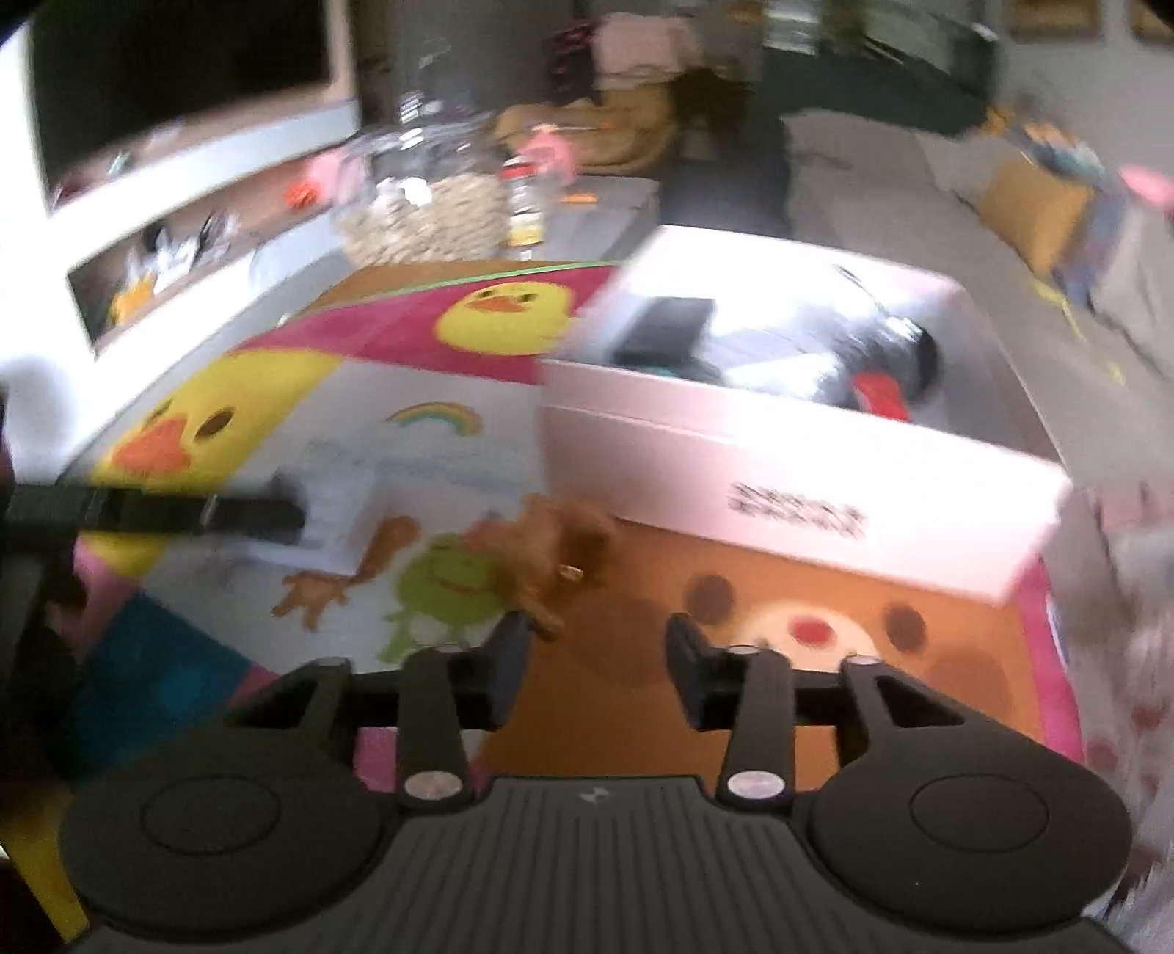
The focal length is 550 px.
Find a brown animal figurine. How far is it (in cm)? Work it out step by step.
Location: (560, 544)
Edges: (501, 597), (592, 502)
Span in the image = √((592 − 501)² + (597 − 502)²) = 132 px
True span ≈ 4.6 cm
Depth = focal length × true span ÷ span in the image = 550 × 4.6 ÷ 132 = 19.2 cm
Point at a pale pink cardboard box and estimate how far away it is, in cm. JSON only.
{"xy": [923, 505], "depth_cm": 16.9}
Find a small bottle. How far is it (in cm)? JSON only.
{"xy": [523, 190], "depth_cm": 81.0}
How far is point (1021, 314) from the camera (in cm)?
61.3
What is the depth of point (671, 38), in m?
1.819
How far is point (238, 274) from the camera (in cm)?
173.5
